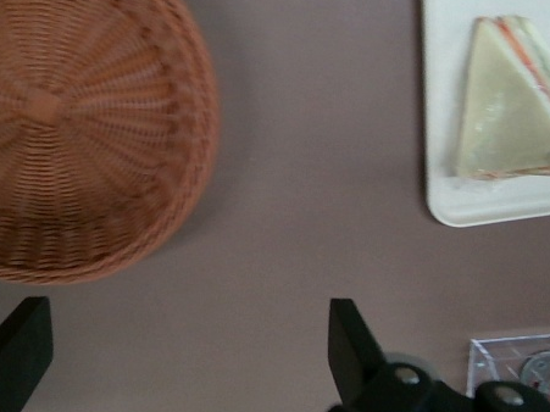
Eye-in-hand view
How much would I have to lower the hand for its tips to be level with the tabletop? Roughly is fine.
11 in.
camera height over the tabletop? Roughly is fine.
17 in.
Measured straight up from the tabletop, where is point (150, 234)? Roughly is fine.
2 in.
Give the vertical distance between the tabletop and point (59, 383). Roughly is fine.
0 in.
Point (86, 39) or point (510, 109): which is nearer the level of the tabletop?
Point (86, 39).
